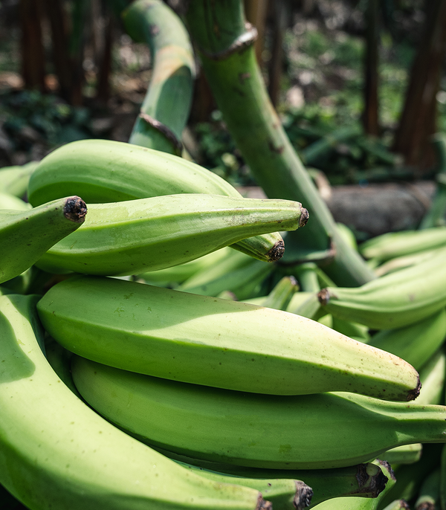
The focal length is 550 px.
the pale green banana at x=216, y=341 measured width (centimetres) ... 4.8
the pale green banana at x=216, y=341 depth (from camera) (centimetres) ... 30.3
